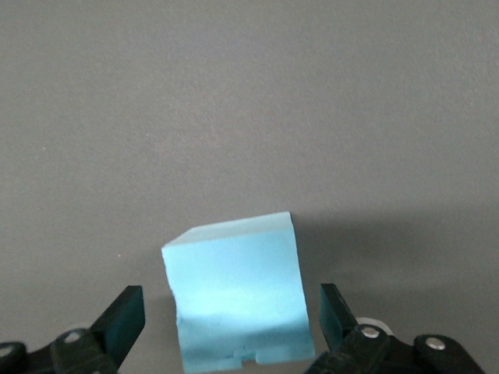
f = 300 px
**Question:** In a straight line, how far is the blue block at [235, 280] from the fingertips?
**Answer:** 4.4 centimeters

